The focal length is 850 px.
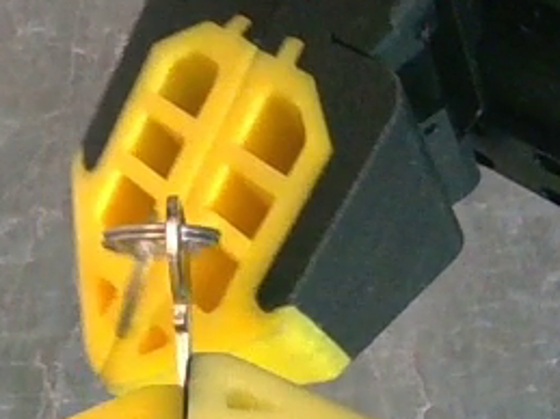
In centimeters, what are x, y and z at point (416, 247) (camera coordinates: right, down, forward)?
(2.2, 0.6, 14.8)

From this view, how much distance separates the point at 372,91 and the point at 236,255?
0.03 meters

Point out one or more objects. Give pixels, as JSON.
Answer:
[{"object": "key", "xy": [182, 331]}]

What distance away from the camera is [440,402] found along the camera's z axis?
408mm

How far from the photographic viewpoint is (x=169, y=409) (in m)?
0.08

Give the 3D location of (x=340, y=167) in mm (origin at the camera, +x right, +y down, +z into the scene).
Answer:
(8, -6, 123)

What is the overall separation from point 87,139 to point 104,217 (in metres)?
0.01

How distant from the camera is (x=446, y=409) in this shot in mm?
407

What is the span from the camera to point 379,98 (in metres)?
0.12

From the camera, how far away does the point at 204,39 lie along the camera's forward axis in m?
0.14

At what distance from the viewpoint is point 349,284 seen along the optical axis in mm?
136

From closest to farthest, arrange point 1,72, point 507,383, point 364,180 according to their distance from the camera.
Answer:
point 364,180 < point 507,383 < point 1,72

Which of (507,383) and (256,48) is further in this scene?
(507,383)

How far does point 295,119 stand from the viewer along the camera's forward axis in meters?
0.13

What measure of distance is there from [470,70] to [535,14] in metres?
0.01

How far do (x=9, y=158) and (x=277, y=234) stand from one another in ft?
1.29

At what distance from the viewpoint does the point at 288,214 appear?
126 mm

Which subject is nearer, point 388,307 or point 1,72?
point 388,307
